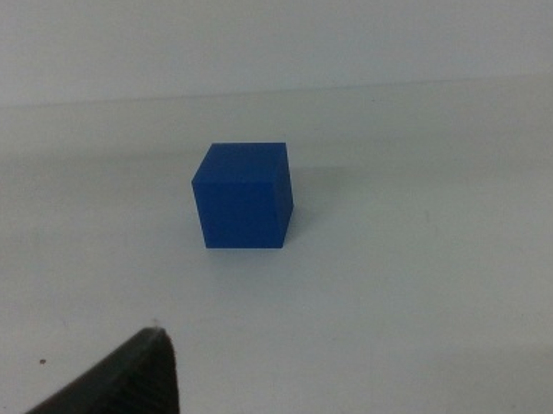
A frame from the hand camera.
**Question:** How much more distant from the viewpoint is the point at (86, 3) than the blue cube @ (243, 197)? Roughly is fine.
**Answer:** roughly 20 centimeters

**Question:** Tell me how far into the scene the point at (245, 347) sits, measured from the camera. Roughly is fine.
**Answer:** roughly 34 centimeters

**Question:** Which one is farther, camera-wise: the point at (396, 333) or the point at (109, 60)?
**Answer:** the point at (109, 60)

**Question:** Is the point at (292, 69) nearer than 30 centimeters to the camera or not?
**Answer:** no

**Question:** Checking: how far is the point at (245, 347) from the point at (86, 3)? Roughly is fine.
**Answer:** roughly 39 centimeters

